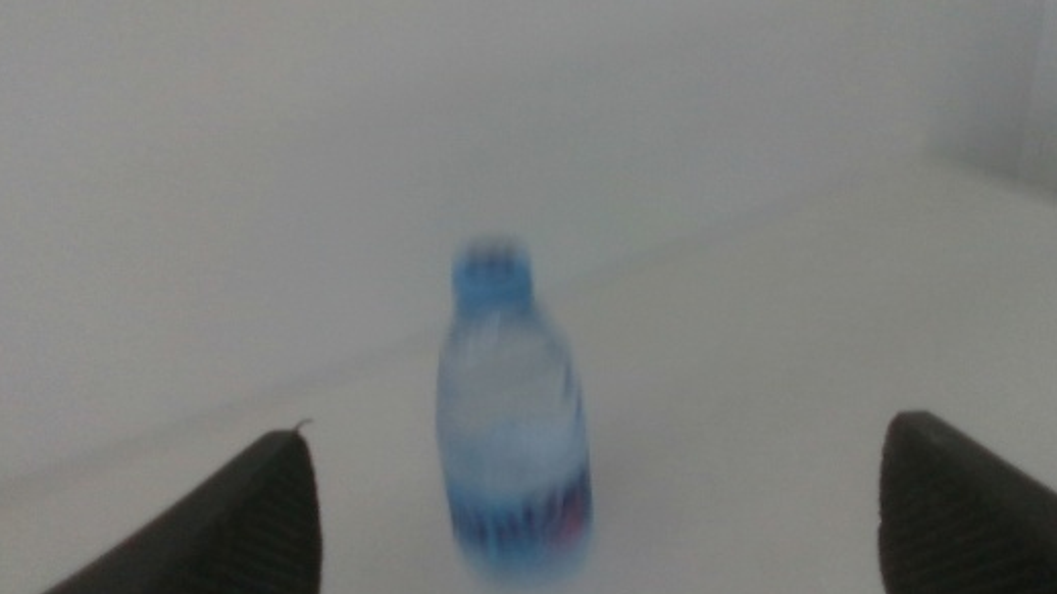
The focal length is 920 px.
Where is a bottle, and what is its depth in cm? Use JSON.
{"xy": [500, 511], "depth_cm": 38.3}
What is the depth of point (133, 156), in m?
0.477
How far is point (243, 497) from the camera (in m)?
0.098
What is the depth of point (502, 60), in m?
0.567
